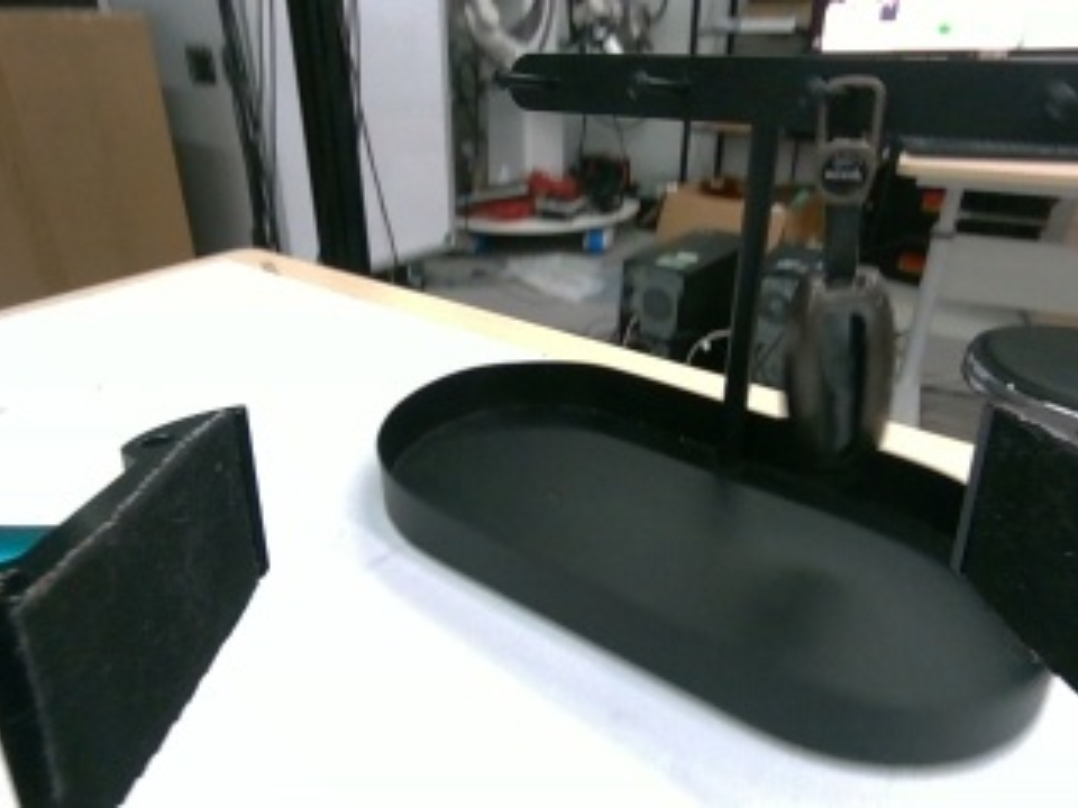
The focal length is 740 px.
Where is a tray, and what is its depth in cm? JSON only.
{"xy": [523, 506], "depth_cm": 35.0}
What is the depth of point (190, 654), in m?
0.08
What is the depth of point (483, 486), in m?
0.36
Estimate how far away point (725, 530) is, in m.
0.33
